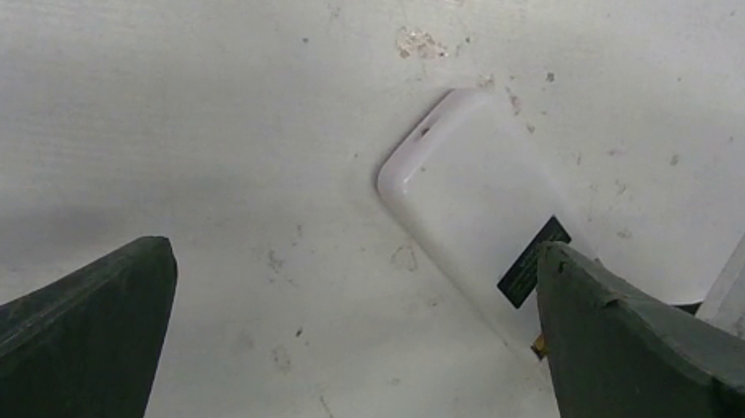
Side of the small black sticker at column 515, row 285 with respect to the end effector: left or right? For the small black sticker at column 515, row 285, it's right.
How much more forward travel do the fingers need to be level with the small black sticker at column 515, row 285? Close to 5.9 cm.
